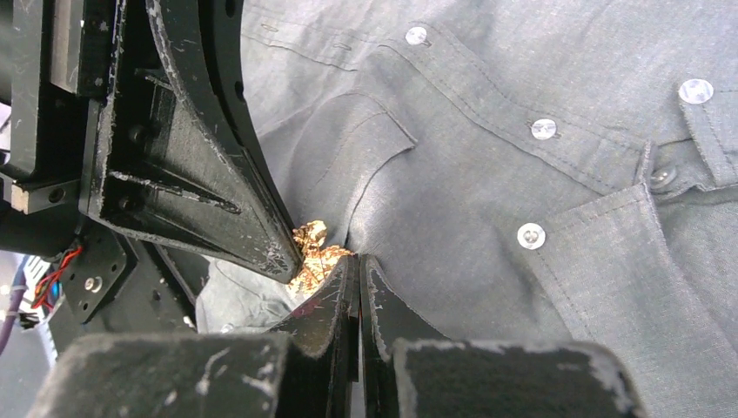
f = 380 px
1. Depth reading at the surface at column 691, row 157 (centimeters)? Digits only.
15.5
2. How do the shirt near column 522, row 157 and the point near column 313, row 253 compare, which is closer to the camera?
point near column 313, row 253
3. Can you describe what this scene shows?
A grey buttoned garment that looks like a shirt is spread out and fills most of the view. A scuffed black robot gripper reaches in from the left and bottom, and a crumpled, shiny gold item is by its fingertip. Some colored wires can be seen at the lower left.
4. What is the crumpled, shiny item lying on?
It is lying on the grey fabric, next to the tip of a black gripper finger.
5. What distance is there between the point near column 313, row 253 and the shirt near column 522, row 157 (centimeters)? Digits only.
11.7
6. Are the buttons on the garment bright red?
No, the buttons are whitish and shiny, not red.
